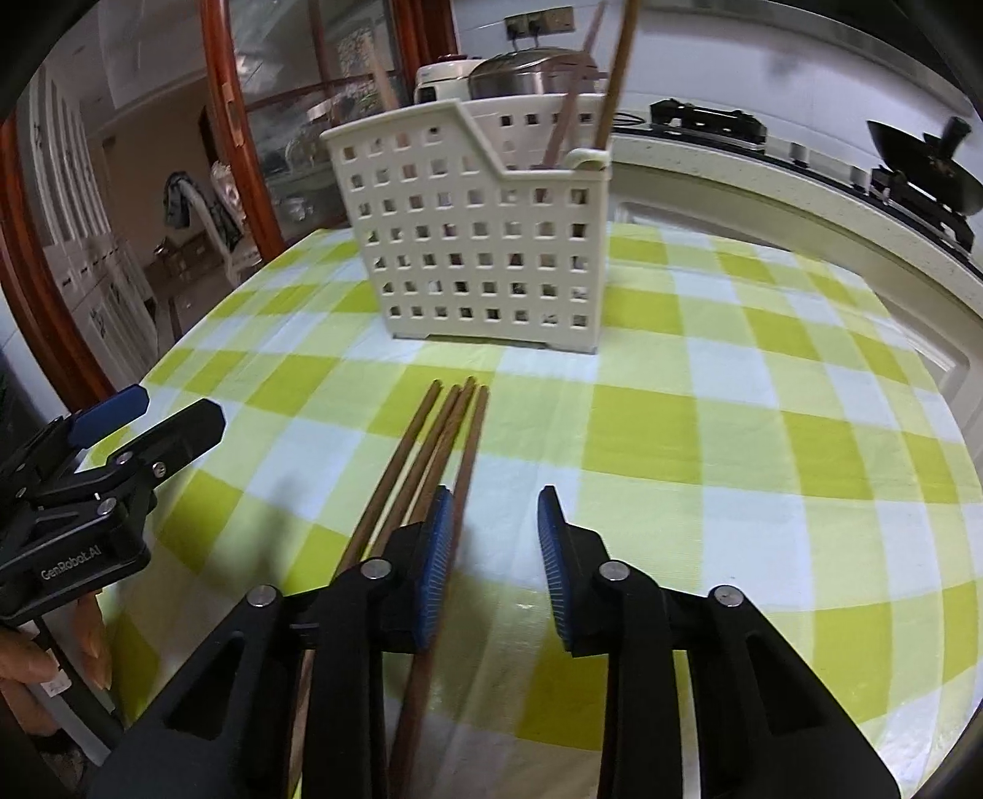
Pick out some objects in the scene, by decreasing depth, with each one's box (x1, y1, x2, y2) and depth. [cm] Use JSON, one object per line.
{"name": "white chair", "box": [179, 181, 262, 288], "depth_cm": 170.7}
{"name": "brown wooden chopstick", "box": [542, 0, 607, 168], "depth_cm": 19.2}
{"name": "white plastic basket", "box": [322, 95, 609, 352], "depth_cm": 18.8}
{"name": "brown wooden chopstick", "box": [369, 385, 461, 557], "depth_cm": 15.6}
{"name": "brown wooden chopstick", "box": [332, 380, 442, 579], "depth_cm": 15.5}

